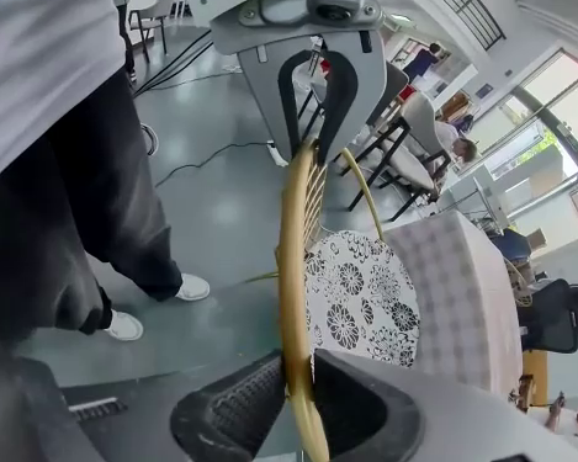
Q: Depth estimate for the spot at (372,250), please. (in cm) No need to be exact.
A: 48 centimeters.
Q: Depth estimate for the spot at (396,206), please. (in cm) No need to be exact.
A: 157 centimeters.
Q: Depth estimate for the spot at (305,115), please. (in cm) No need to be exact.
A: 167 centimeters.
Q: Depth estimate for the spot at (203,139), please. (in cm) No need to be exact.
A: 110 centimeters.
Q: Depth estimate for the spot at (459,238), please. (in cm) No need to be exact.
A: 44 centimeters.
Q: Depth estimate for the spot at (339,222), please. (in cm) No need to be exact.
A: 120 centimeters.
